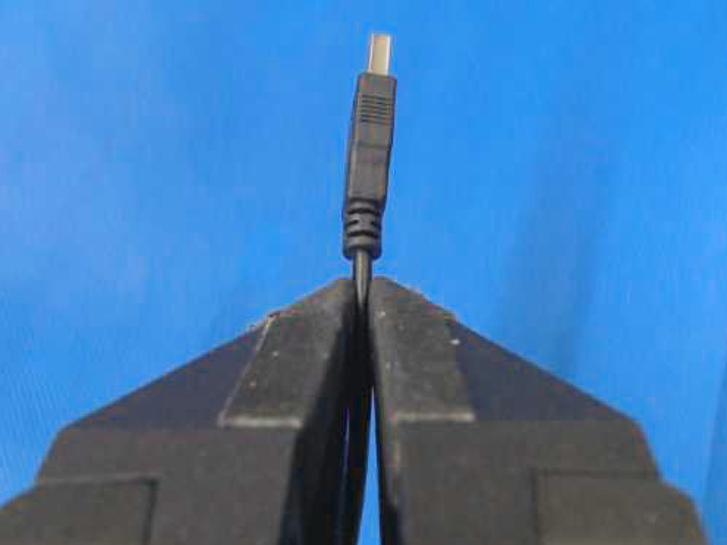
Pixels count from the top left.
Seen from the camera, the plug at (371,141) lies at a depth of 16.3 centimeters.
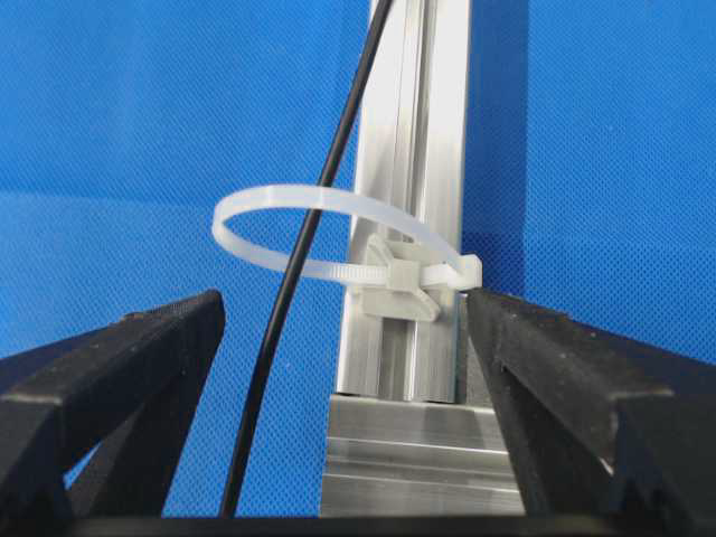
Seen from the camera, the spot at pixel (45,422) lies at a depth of 7.9 centimeters.
